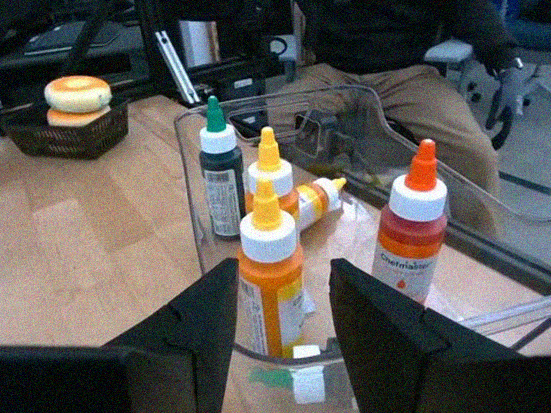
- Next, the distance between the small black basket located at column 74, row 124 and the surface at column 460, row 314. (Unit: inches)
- approx. 19.2 inches
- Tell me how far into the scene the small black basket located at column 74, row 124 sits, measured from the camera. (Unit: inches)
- approx. 18.8 inches
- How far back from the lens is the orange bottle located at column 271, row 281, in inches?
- approx. 7.2 inches
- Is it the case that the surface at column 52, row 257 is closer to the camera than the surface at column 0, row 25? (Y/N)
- Y
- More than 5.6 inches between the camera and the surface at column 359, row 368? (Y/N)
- N
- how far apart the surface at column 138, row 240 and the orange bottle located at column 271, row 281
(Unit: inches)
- approx. 8.0 inches
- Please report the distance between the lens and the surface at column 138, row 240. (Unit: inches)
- approx. 13.5 inches
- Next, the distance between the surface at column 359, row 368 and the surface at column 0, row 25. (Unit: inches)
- approx. 21.9 inches
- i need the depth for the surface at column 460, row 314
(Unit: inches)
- approx. 10.2 inches
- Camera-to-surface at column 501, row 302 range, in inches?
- approx. 10.6 inches
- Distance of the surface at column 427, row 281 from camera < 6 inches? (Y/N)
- N
